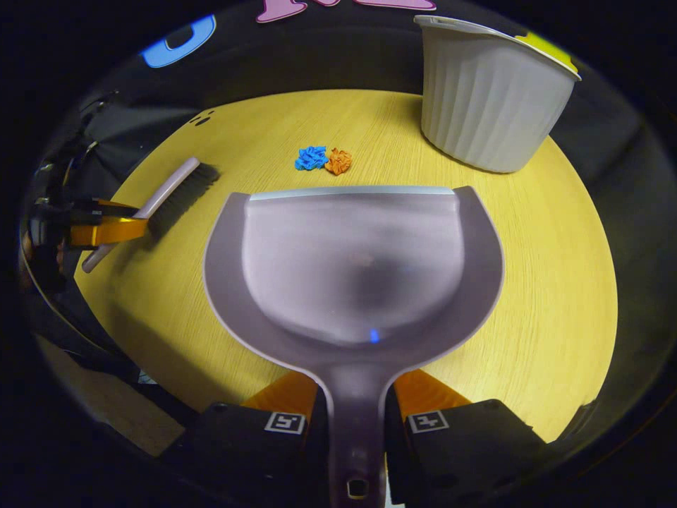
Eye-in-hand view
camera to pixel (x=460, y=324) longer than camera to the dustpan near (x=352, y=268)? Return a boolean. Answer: False
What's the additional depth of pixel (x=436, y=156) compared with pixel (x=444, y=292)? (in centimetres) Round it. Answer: 12 centimetres
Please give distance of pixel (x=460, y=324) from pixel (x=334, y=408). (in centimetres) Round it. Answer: 10 centimetres
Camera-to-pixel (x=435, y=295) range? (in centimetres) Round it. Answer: 16 centimetres
